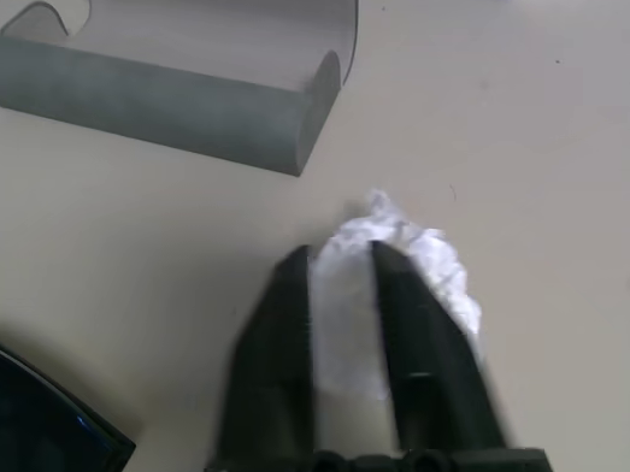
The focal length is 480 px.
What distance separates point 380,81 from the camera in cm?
22.5

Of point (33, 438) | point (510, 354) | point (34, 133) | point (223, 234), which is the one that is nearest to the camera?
point (33, 438)

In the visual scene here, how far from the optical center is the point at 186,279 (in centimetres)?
16.5

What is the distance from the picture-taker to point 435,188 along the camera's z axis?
0.185 metres

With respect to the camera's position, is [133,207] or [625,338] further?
[133,207]

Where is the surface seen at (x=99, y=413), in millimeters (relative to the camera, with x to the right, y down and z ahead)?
(-64, 53, 139)

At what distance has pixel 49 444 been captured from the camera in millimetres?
118

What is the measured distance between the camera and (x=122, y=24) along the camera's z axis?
10.18 inches

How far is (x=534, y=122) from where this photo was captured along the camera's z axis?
20.5cm

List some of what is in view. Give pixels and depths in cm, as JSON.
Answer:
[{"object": "crumpled white tissue", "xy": [439, 264], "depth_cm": 13.9}]

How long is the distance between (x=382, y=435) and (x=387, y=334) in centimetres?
5.2

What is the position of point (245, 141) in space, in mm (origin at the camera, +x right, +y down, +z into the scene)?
(-28, -37, 187)

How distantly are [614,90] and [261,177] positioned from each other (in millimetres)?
165

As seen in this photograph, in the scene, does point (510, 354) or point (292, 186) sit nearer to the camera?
point (510, 354)

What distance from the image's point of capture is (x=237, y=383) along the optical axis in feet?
0.282

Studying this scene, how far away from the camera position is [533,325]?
0.151 m
